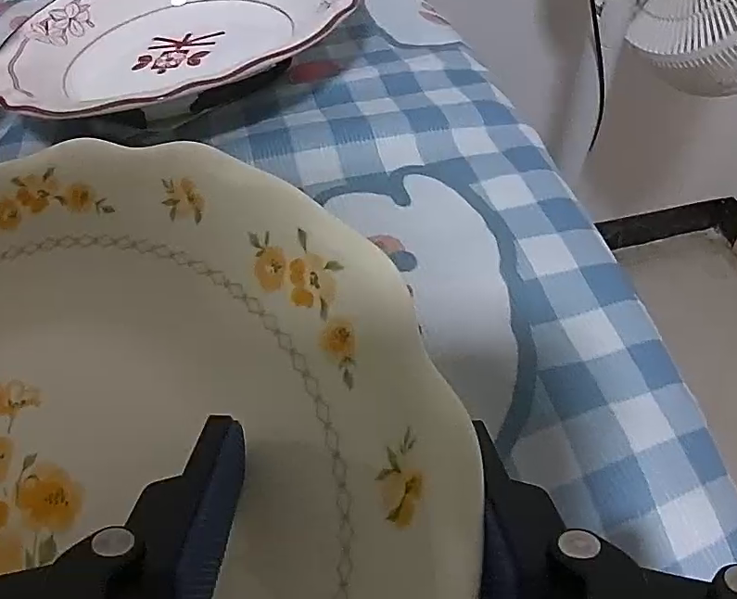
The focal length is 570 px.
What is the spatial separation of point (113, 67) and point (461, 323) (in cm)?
21.1

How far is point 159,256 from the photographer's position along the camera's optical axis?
0.149 m

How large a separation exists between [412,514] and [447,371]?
55 mm

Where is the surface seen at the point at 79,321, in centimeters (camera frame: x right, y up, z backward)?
(-8.1, -0.6, -14.6)

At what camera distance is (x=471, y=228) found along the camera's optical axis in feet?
0.572

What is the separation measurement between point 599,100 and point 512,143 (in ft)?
1.417

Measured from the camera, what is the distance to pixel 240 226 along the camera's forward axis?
0.462 feet

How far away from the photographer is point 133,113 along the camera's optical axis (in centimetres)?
20.8

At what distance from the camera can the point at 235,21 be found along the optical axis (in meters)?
0.260

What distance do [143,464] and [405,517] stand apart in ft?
0.216

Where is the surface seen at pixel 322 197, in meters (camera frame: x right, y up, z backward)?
(-0.015, 0.033, -0.182)

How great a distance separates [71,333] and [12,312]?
0.024 meters

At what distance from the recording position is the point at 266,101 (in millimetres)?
220

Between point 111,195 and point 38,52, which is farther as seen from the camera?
point 38,52

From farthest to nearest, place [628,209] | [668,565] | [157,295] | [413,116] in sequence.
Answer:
[628,209], [413,116], [157,295], [668,565]

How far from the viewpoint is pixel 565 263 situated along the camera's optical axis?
0.542ft

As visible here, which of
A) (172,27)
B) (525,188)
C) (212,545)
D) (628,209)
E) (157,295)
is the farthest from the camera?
(628,209)

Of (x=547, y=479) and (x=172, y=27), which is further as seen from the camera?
(x=172, y=27)

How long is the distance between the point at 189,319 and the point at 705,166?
1.128 meters

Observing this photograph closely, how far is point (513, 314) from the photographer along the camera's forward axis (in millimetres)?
155

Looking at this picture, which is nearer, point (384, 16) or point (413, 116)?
point (413, 116)

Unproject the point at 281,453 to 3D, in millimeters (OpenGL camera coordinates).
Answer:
(-19, -33, -120)

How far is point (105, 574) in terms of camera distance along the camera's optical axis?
0.223 feet
